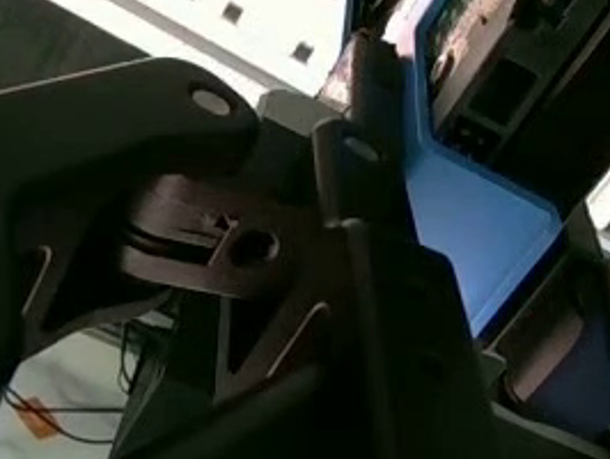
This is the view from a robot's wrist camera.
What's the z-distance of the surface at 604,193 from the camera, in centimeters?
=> Approx. 48.0 centimetres
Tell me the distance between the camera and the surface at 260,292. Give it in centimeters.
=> Approx. 11.3 centimetres
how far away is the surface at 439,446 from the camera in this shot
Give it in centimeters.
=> Approx. 7.4 centimetres
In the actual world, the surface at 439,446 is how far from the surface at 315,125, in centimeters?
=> Approx. 5.8 centimetres
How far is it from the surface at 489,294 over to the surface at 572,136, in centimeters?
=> Approx. 2.8 centimetres
